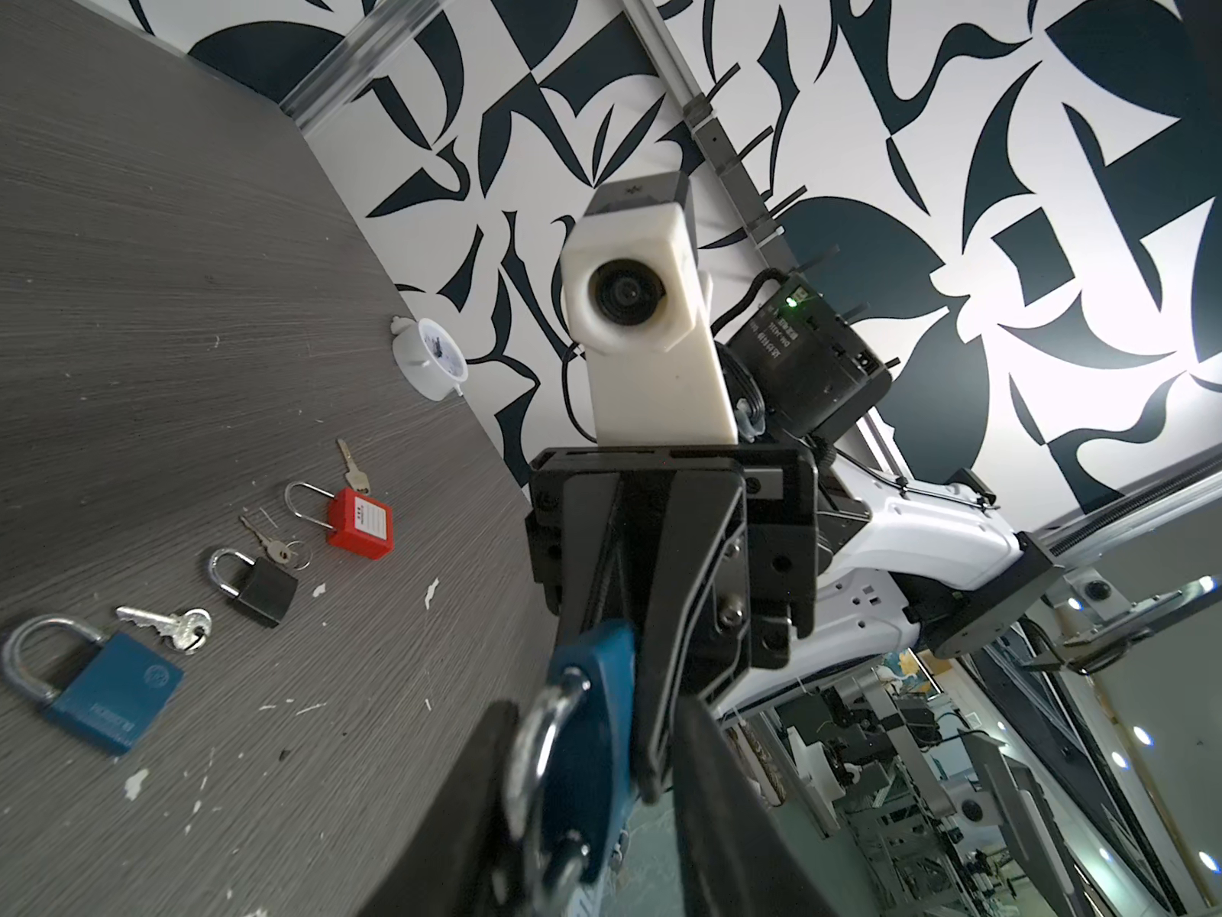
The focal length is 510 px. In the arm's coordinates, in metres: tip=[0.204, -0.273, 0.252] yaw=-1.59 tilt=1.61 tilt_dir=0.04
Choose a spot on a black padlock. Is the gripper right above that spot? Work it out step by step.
Black padlock: pixel (265, 591)
Going straight down, the gripper lands at: (587, 735)
Offset right in the image ≈ -0.021 m
Offset up in the image ≈ 0.185 m
Image right, in the arm's axes = (cos(yaw), sin(yaw)) = (cos(-1.59), sin(-1.59)) = (-0.019, -1.000)
Image up, in the arm's axes = (-sin(yaw), cos(yaw)) = (1.000, -0.019)
Move = offset right · image right + offset up · image up = -0.021 · (-0.019, -1.000) + 0.185 · (1.000, -0.019) = (0.185, 0.017) m
New position = tip + move = (0.204, -0.273) + (0.185, 0.017) = (0.389, -0.256) m
Length of the move = √(0.185² + 0.017²) = 0.186 m
Lined up (within 0.02 m)? 0.186 ≥ 0.02, so no
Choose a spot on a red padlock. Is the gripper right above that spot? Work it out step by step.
Red padlock: pixel (360, 523)
Going straight down, the gripper lands at: (587, 735)
Offset right in the image ≈ -0.001 m
Offset up in the image ≈ 0.270 m
Image right, in the arm's axes = (cos(yaw), sin(yaw)) = (cos(-1.59), sin(-1.59)) = (-0.019, -1.000)
Image up, in the arm's axes = (-sin(yaw), cos(yaw)) = (1.000, -0.019)
Move = offset right · image right + offset up · image up = -0.001 · (-0.019, -1.000) + 0.270 · (1.000, -0.019) = (0.270, -0.004) m
New position = tip + move = (0.204, -0.273) + (0.270, -0.004) = (0.474, -0.277) m
Length of the move = √(0.270² + (-0.004)²) = 0.270 m
Lined up (within 0.02 m)? 0.270 ≥ 0.02, so no
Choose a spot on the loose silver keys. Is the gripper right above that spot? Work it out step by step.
Loose silver keys: pixel (169, 623)
Going straight down, the gripper lands at: (587, 735)
Offset right in the image ≈ -0.045 m
Offset up in the image ≈ 0.141 m
Image right, in the arm's axes = (cos(yaw), sin(yaw)) = (cos(-1.59), sin(-1.59)) = (-0.019, -1.000)
Image up, in the arm's axes = (-sin(yaw), cos(yaw)) = (1.000, -0.019)
Move = offset right · image right + offset up · image up = -0.045 · (-0.019, -1.000) + 0.141 · (1.000, -0.019) = (0.142, 0.042) m
New position = tip + move = (0.204, -0.273) + (0.142, 0.042) = (0.346, -0.231) m
Length of the move = √(0.142² + 0.042²) = 0.148 m
Lined up (within 0.02 m)? 0.148 ≥ 0.02, so no
